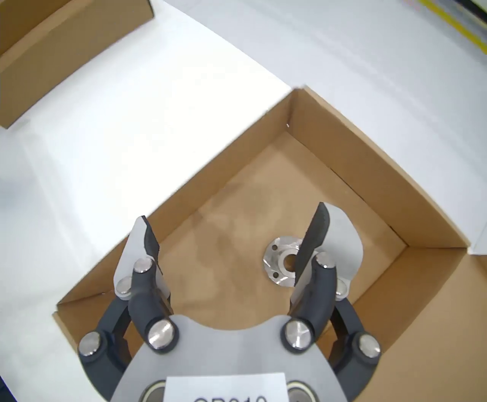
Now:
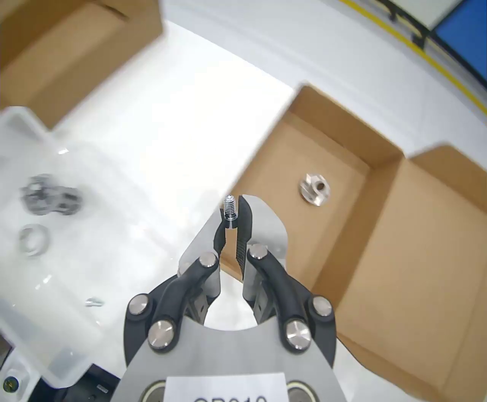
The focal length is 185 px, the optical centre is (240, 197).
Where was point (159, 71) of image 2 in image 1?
[132, 60]
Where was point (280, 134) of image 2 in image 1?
[258, 162]
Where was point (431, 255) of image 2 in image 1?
out of view
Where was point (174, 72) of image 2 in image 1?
[147, 62]
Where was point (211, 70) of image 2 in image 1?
[192, 61]
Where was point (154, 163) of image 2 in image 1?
[89, 172]
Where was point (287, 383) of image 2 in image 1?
on the gripper
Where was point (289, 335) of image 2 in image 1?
on the gripper
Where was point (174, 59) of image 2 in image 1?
[153, 45]
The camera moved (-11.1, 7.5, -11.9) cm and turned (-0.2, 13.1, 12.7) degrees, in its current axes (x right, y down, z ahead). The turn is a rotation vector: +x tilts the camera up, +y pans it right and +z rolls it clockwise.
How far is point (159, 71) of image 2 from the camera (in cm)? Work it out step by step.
Same point in image 1: (132, 60)
Lens distortion: too large to triangulate
Estimated depth ≈ 33.5 cm
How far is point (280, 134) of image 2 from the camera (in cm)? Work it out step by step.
Same point in image 1: (258, 162)
Lens distortion: small
With the camera's turn undone = (258, 162) rotated by (0.2, -13.1, -12.7) degrees = (208, 163)
Shift in x = 208 - 280 = -72 px
Pixels from centre = 208 - 240 = -32 px
Depth = (focal length * move right - pixels from centre * move ahead) / shift = (185 * (-11.1) - (-32) * (-11.9)) / (-72) = (-2053.5 - 380.8) / (-72) = -2434.3 / (-72) = 33.8 cm
